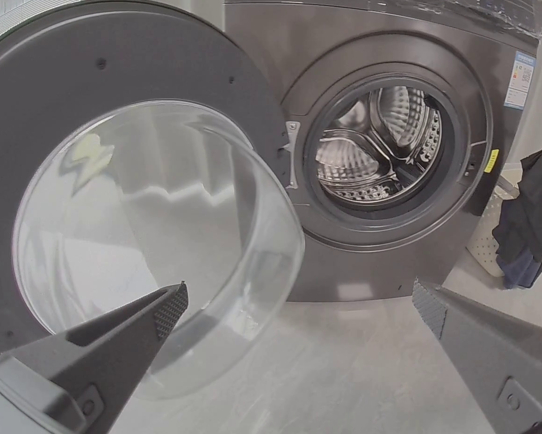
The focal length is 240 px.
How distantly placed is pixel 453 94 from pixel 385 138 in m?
0.351

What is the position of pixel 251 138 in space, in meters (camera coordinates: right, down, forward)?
(-0.025, -0.094, 0.285)

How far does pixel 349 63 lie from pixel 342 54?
1.9cm

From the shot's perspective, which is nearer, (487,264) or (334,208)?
(334,208)

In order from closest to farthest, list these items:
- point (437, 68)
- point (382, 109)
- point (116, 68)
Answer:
point (116, 68), point (437, 68), point (382, 109)

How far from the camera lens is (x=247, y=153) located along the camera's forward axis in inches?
9.69

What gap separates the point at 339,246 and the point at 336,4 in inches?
18.48

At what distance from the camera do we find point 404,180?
64.3 centimetres

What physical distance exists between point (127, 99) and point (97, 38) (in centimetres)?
5.1

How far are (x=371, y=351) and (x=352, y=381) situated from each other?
9.5 cm

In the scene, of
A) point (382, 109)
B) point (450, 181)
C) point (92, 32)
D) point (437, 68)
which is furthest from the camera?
point (382, 109)

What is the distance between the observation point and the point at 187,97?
19.6 cm

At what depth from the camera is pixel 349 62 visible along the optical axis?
0.305 metres

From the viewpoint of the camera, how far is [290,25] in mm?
271

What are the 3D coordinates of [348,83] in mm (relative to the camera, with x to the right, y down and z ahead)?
(119, -205, 327)

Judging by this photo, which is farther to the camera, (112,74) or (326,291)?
(326,291)

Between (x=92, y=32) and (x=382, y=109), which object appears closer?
(x=92, y=32)

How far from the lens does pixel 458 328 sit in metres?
0.066

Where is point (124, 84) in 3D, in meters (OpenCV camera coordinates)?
(-0.112, -0.092, 0.149)

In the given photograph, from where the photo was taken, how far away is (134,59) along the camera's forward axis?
0.144m

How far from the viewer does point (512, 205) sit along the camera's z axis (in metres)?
0.535

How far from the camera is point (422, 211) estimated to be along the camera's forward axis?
47.0cm

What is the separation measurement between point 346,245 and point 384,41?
0.422 meters
